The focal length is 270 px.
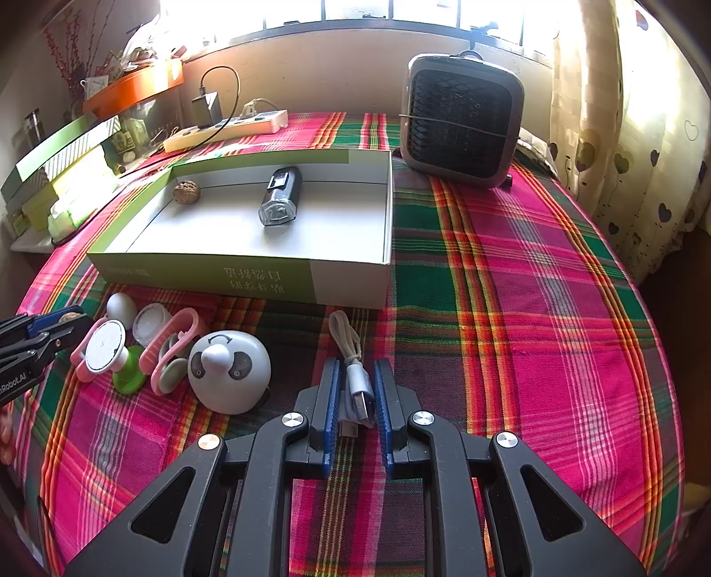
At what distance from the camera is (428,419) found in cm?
7.6

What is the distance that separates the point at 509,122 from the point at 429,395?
9.17 inches

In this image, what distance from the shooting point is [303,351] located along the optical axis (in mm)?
137

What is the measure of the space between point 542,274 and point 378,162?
0.166m

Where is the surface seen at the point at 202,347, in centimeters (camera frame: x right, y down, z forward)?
(-7.2, 2.4, 11.5)

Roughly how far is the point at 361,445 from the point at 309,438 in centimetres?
4.5

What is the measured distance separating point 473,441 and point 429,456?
17 millimetres

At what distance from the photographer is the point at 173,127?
48.2 centimetres

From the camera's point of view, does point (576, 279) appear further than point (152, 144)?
No

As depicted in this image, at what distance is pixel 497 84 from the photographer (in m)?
0.156

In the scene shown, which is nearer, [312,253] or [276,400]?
[276,400]

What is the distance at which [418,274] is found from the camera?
170 mm

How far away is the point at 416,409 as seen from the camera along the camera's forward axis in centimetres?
8.3

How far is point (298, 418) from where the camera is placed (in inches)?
3.05

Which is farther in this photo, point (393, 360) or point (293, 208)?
point (293, 208)

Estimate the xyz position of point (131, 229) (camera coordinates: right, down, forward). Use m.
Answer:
(-0.213, -0.066, 0.193)

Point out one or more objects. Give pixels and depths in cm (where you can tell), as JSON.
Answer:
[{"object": "white panda gadget", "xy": [228, 371], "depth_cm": 10.8}, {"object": "dark heater", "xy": [460, 118], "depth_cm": 19.5}, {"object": "grey USB cable", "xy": [346, 333]}]

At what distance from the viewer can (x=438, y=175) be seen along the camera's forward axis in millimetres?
252
